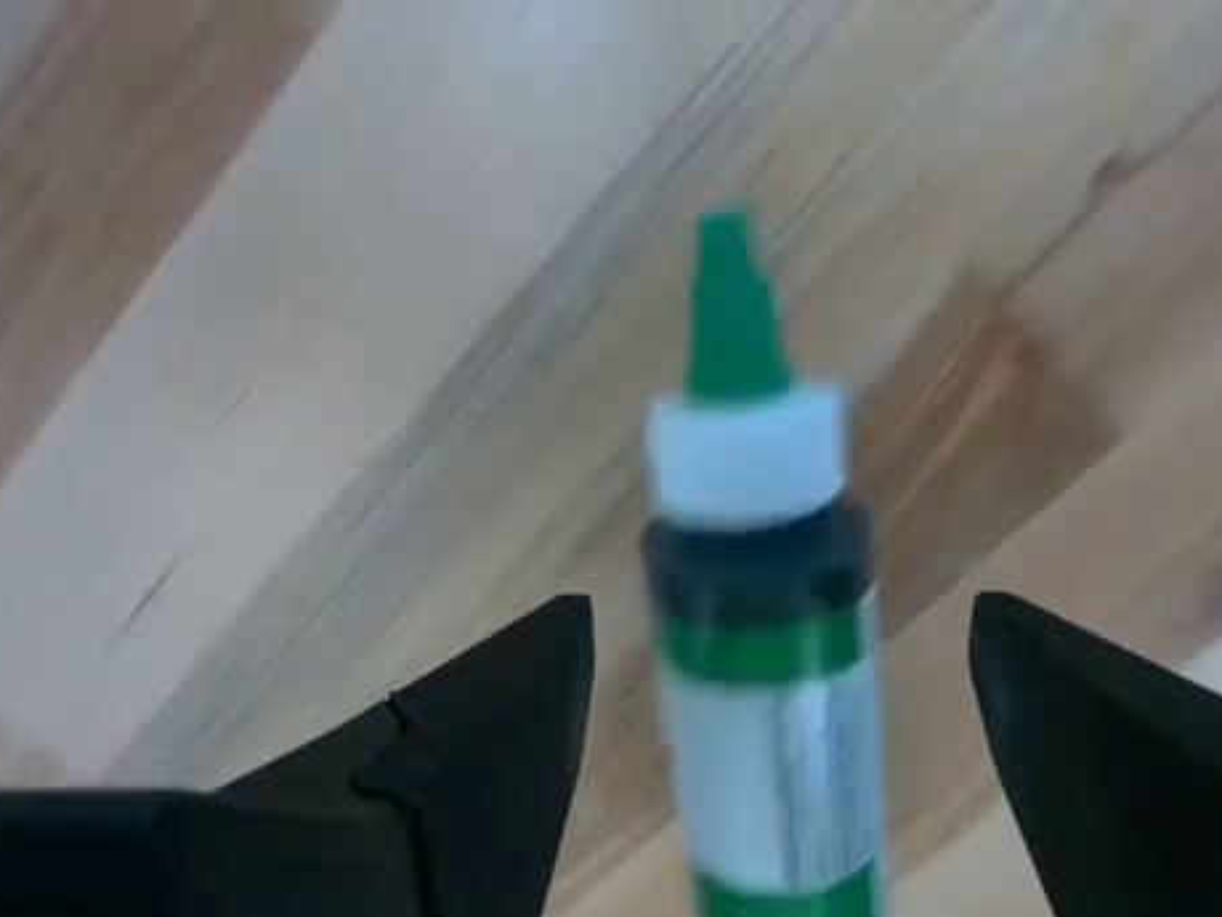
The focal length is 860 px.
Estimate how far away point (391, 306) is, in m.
0.135
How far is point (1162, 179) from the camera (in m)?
0.129
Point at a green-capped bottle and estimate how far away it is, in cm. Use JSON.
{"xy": [761, 562], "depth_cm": 11.8}
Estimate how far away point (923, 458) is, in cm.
14.5
